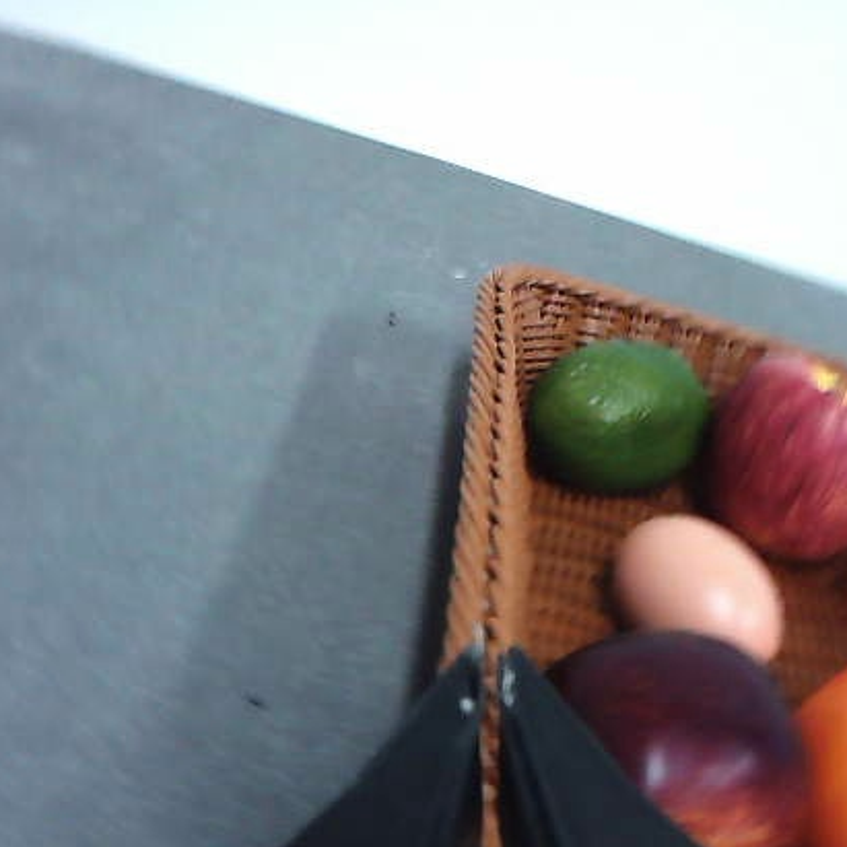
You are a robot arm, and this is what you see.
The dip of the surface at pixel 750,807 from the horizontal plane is 42 deg.
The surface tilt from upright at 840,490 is 15 deg.
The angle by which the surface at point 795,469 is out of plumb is 11 deg.
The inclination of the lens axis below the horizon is 31 deg.
